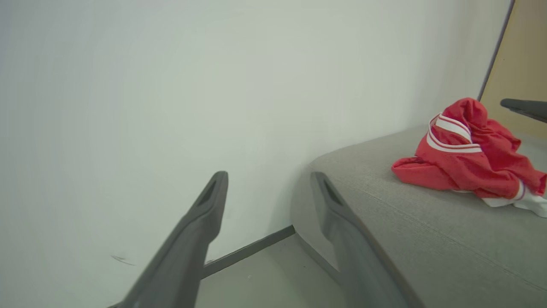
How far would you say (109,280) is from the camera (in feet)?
1.413

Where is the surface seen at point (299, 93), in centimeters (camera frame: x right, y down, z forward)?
(6.8, -13.8, 52.6)

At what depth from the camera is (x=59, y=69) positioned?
28.4 cm

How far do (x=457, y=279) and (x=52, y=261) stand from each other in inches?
26.84

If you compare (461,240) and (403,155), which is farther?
(403,155)

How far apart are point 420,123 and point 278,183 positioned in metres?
0.780

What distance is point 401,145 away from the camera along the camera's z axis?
1.969ft

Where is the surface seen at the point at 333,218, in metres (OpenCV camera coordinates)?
(0.023, 0.026, 0.079)

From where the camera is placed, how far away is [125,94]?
339mm

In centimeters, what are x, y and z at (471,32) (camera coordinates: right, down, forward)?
(93.8, -54.8, 92.8)

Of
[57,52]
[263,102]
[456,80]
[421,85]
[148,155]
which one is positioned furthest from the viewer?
[456,80]

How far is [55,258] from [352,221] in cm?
54.5

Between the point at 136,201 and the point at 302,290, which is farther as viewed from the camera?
the point at 302,290

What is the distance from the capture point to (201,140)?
436 mm

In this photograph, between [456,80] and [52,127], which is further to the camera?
[456,80]

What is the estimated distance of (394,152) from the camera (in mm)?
542

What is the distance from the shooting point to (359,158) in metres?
0.523

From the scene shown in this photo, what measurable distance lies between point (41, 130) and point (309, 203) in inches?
20.64

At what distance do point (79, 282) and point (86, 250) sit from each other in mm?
83

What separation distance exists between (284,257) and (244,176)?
31.3 centimetres

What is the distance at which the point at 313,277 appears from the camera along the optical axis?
0.588 metres

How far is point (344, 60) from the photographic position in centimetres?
56.3

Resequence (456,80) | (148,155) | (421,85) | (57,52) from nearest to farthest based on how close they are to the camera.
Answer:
1. (57,52)
2. (148,155)
3. (421,85)
4. (456,80)
